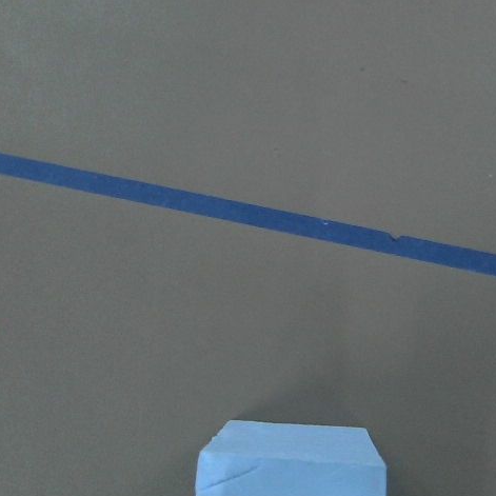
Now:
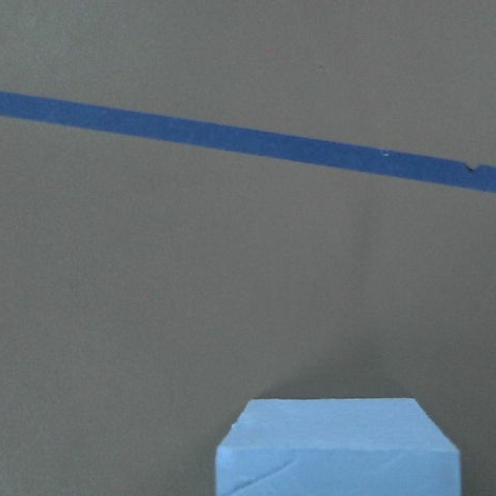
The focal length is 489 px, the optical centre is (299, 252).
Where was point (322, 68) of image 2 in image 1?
[277, 150]
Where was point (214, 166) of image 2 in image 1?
[184, 227]
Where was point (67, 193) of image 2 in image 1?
[60, 243]
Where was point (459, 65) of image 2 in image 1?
[389, 153]
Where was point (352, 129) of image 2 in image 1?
[299, 201]
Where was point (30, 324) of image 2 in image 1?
[20, 353]
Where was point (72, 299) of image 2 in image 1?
[58, 333]
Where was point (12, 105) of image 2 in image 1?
[17, 167]
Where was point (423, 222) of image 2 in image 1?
[354, 281]
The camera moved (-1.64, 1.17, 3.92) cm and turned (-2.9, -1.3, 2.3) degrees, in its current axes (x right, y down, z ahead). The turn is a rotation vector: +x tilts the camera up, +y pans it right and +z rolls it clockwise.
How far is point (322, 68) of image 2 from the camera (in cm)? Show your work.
Same point in image 1: (277, 150)
Lens distortion: small
Corrected for the turn = (277, 150) rotated by (2.9, 1.3, -2.3) degrees = (283, 125)
Disparity in y = 125 − 68 = 57 px
Pixels from centre = 125 − 252 = -127 px
Depth = (focal length × move down − pixels from centre × move ahead) / disparity = (489 × 1.17 − (-127) × 3.92) / 57 = (572.13 − (-497.84)) / 57 = 1069.97 / 57 = 18.8 cm
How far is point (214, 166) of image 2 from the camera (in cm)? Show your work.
Same point in image 1: (184, 227)
Lens distortion: small
Corrected for the turn = (184, 227) rotated by (2.9, 1.3, -2.3) degrees = (194, 207)
Disparity in y = 207 − 166 = 41 px
Pixels from centre = 207 − 252 = -45 px
Depth = (focal length × move down − pixels from centre × move ahead) / disparity = (489 × 1.17 − (-45) × 3.92) / 41 = (572.13 − (-176.4)) / 41 = 748.53 / 41 = 18.3 cm
